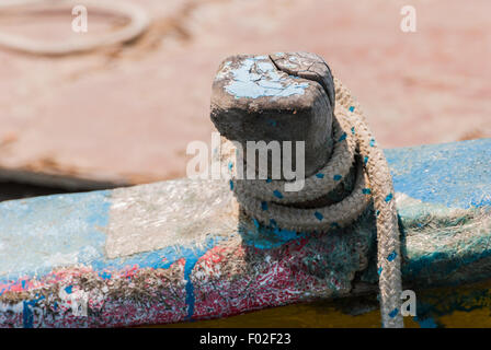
what is distance of the weathered wood post at pixel (276, 103) to the camera
Give it in centimetres. Round it. Just the number.
=> 64
what is distance of the spot at (413, 206) to the camera
Give it in centimetres. Round it. Just the number.
=> 73
what is distance of the spot at (162, 234) to the camera
Give it in centimetres. Round it. Just the number.
=> 74
what is distance of the spot at (285, 94) to the camera
Give it in centimetres. Round it. Just the number.
=> 64
what is distance of the spot at (0, 217) to the camera
Give it in centimetres. Round it. Just the number.
=> 81
How far is the spot at (0, 217) from the weathered wood post at pixel (276, 103)? Give it in centimetres. Round it. Just the number.
=> 28
